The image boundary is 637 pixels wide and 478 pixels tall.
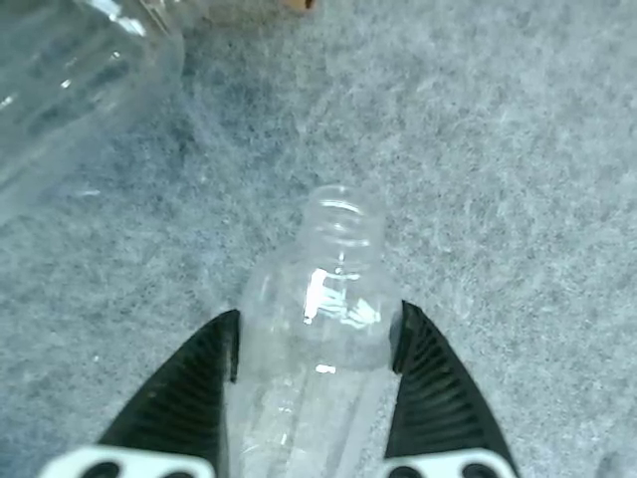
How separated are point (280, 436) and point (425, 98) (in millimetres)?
133

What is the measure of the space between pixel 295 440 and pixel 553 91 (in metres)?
0.165

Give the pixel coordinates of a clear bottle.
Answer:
[336,229]

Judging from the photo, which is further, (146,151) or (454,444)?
(146,151)

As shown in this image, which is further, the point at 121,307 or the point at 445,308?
the point at 445,308

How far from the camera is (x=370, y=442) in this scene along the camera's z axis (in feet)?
0.563

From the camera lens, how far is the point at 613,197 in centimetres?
18.8

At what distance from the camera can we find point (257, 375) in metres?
0.147

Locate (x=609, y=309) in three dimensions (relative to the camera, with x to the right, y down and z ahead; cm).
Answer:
(12.1, 3.0, 19.5)

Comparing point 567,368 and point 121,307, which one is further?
point 567,368

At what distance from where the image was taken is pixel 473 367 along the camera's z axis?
0.187 metres

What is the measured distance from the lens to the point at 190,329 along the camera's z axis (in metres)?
0.163

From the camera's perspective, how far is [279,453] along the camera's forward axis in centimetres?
16.0

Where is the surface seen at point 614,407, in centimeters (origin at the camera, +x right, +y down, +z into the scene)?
(12.8, 7.6, 20.2)

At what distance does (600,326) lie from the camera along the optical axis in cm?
19.5

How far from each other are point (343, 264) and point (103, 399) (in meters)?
0.099

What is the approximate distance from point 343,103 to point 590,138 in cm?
10.3

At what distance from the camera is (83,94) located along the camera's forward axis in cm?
14.7
